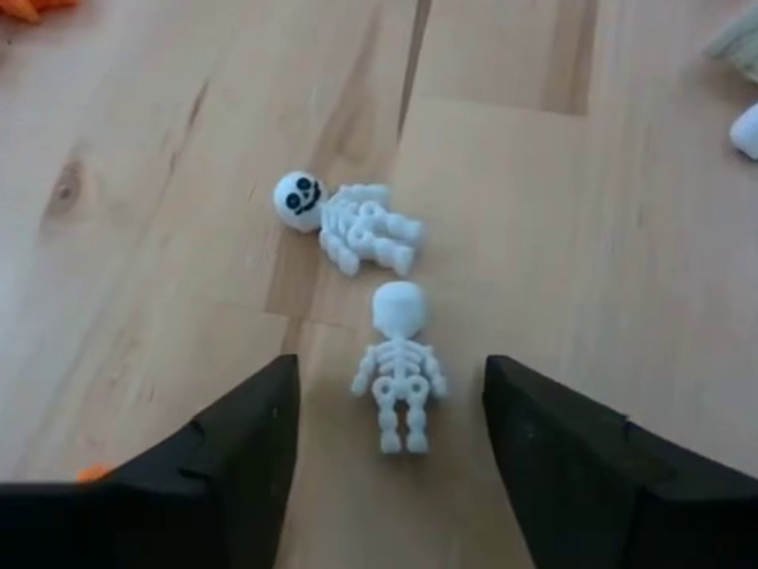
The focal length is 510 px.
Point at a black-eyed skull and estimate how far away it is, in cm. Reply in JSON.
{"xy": [299, 201], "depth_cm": 11.5}
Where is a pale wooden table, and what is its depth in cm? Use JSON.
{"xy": [122, 237], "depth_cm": 12.9}
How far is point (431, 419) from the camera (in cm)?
11.0
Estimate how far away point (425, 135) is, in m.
0.13
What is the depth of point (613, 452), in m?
0.07
